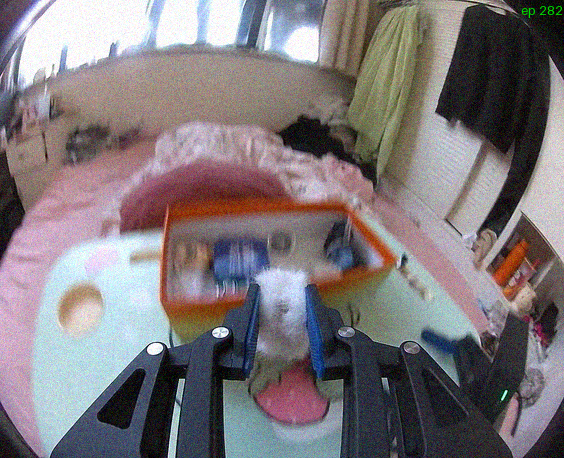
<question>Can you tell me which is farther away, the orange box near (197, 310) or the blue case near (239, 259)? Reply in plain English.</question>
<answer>The blue case is deeper.</answer>
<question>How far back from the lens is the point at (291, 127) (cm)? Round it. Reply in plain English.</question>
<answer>It's roughly 116 cm from the lens.</answer>
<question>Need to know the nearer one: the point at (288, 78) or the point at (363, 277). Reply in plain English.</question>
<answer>The point at (363, 277) is nearer.</answer>
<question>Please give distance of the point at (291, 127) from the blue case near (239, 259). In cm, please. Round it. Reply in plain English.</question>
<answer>Roughly 114 cm in a straight line.</answer>
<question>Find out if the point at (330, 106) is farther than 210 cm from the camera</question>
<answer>no</answer>
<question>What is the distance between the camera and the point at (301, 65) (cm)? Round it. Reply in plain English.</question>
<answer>Roughly 106 cm.</answer>
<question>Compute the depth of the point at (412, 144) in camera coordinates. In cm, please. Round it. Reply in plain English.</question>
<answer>The point at (412, 144) sits about 92 cm away.</answer>
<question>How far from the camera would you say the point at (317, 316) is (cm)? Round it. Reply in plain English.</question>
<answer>Around 8 cm.</answer>
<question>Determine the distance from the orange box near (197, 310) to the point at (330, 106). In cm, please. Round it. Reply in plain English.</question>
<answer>Just about 143 cm.</answer>
